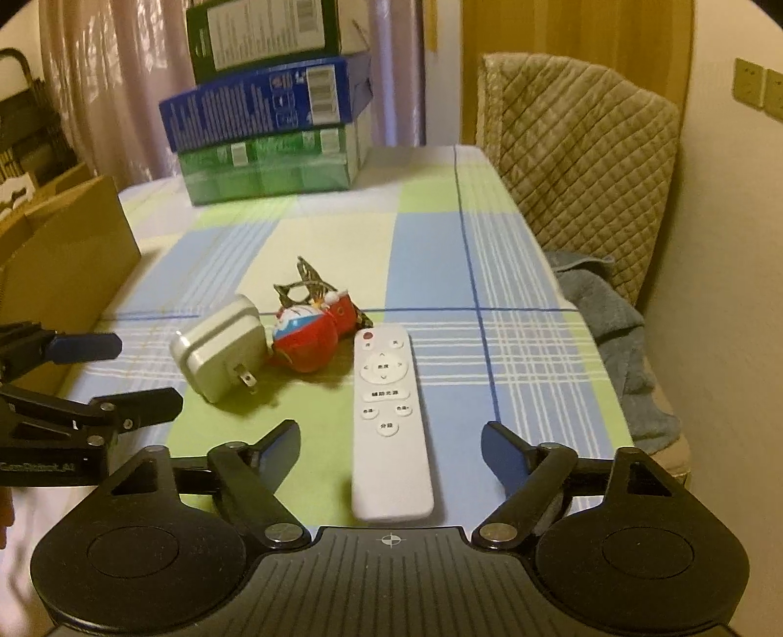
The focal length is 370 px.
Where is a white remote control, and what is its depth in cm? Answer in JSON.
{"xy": [392, 485], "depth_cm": 16.9}
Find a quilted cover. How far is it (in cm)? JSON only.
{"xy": [580, 144], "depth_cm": 52.2}
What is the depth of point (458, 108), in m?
0.586
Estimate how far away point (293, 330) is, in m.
0.225
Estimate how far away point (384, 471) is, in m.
0.175
